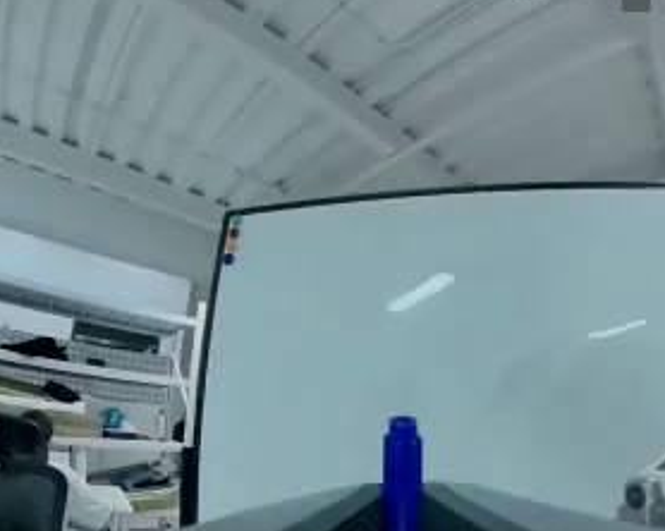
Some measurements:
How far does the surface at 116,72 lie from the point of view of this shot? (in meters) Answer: about 1.761 meters
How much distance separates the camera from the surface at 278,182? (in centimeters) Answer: about 262.5 centimeters
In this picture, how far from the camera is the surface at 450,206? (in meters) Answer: about 0.745 meters
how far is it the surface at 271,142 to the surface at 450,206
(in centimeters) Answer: about 175.6 centimeters
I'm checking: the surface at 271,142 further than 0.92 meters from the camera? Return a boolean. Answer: true
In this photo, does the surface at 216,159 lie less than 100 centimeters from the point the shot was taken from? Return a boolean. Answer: false
